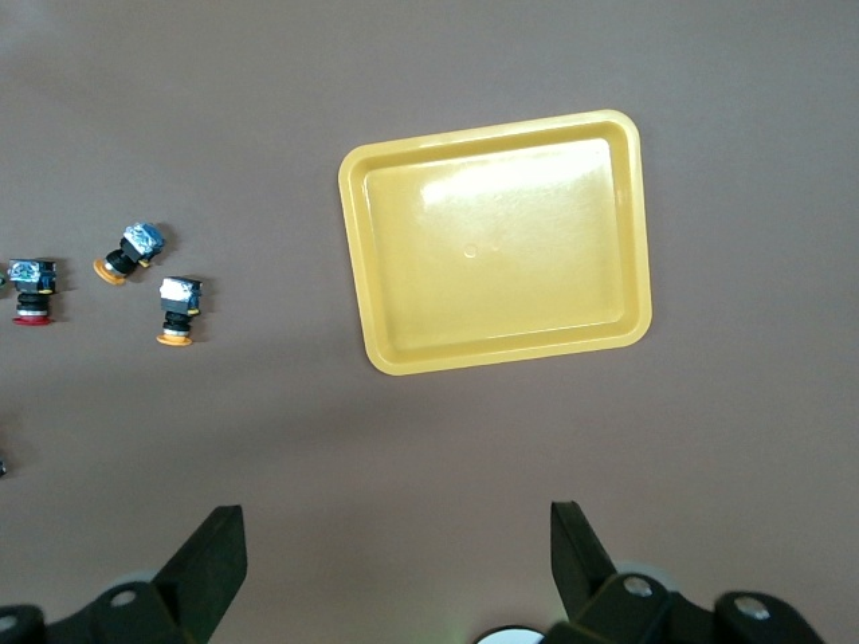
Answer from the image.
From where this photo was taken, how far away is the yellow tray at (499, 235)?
Around 24.1 inches.

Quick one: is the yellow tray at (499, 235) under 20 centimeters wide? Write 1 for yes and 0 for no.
0

